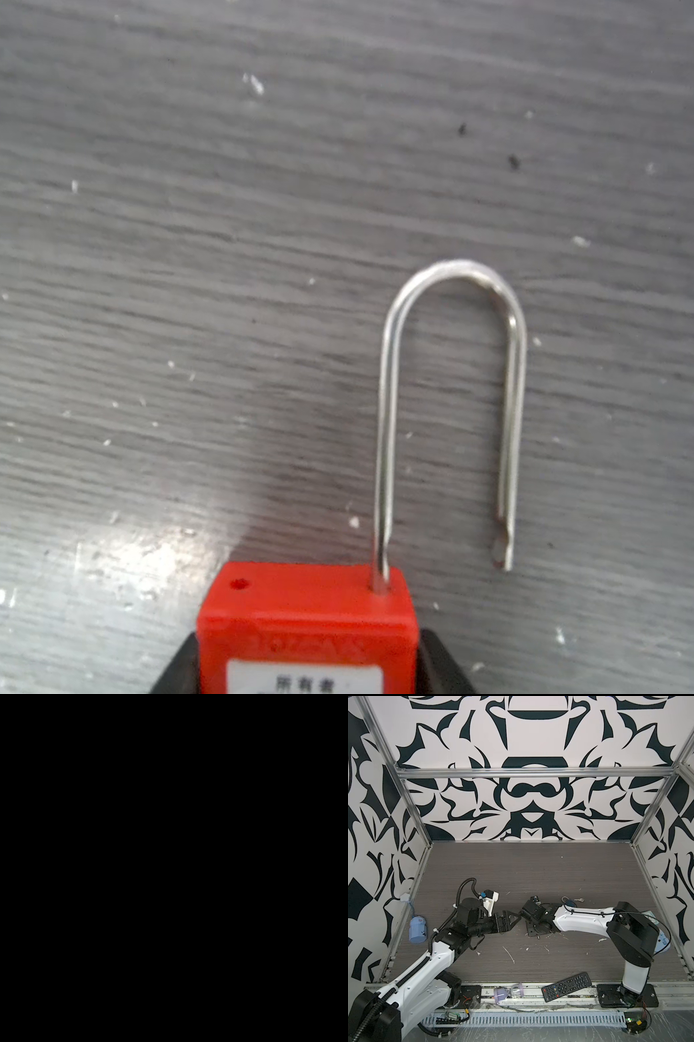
In the tool frame, what is the left/right and up/down move toward the red padlock near (304,618)?
Answer:
It needs 1 mm to the left and 22 mm up.
